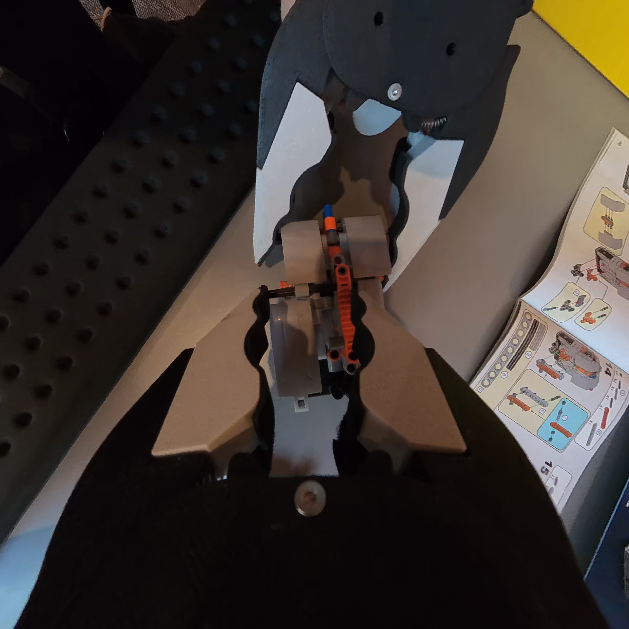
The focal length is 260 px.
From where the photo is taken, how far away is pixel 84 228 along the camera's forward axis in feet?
0.582

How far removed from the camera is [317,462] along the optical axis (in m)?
0.207

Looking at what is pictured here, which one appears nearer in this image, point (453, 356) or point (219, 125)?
point (219, 125)

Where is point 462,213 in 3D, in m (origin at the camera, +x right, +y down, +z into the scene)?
(0.125, -0.085, 0.223)

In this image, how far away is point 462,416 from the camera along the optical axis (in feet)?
0.227

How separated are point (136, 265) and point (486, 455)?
0.691 feet

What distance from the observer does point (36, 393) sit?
171 millimetres

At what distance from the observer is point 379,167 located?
8.58 inches

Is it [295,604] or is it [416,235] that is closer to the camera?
[295,604]

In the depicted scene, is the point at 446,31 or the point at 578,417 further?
the point at 578,417

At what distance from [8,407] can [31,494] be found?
0.066 m

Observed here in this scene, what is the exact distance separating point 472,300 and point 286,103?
0.197 meters

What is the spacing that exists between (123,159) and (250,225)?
0.092 meters

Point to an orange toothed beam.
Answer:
[345, 306]

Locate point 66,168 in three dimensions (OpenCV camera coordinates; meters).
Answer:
(-0.171, -0.101, 0.182)

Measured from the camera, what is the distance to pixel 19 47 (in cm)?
15.5

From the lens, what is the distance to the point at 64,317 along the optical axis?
0.174 m

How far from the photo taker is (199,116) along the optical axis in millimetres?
186
